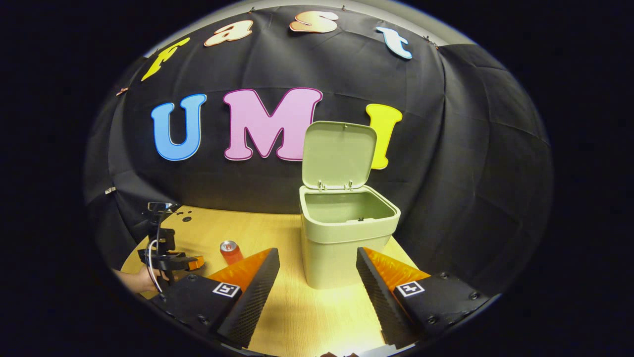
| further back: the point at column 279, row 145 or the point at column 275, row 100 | point at column 279, row 145 |
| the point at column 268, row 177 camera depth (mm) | 630 |
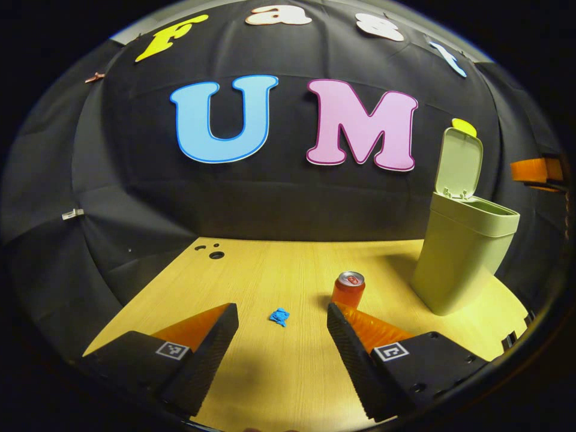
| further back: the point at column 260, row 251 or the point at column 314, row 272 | point at column 260, row 251 |
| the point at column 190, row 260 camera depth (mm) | 564 |
